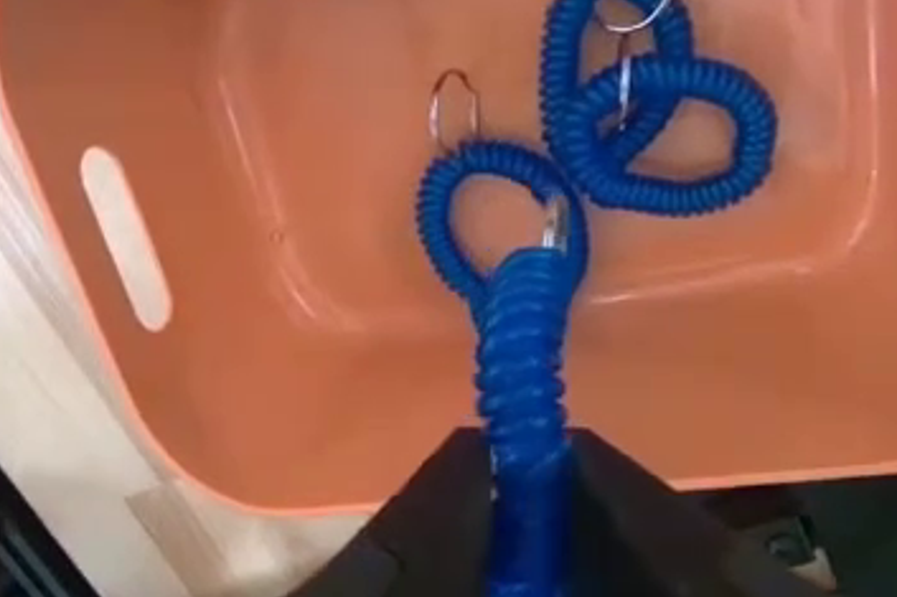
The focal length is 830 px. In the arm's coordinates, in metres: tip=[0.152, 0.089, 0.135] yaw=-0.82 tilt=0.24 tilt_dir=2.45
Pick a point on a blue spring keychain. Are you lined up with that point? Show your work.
Blue spring keychain: pixel (512, 344)
Going straight down, the gripper lands at: (528, 483)
Offset right in the picture ≈ -0.004 m
Offset up in the picture ≈ 0.020 m
Picture right, in the arm's axes = (cos(yaw), sin(yaw)) = (cos(-0.82), sin(-0.82)) = (0.682, -0.731)
Picture up, in the arm's axes = (-sin(yaw), cos(yaw)) = (0.731, 0.682)
Move = offset right × picture right + offset up × picture up = -0.004 × (0.682, -0.731) + 0.020 × (0.731, 0.682) = (0.012, 0.017) m
Target = tip + move = (0.152, 0.089) + (0.012, 0.017) = (0.164, 0.106) m
Distance to move = √(0.012² + 0.017²) = 0.021 m
Lined up (within 0.02 m)? 0.021 ≥ 0.02, so no
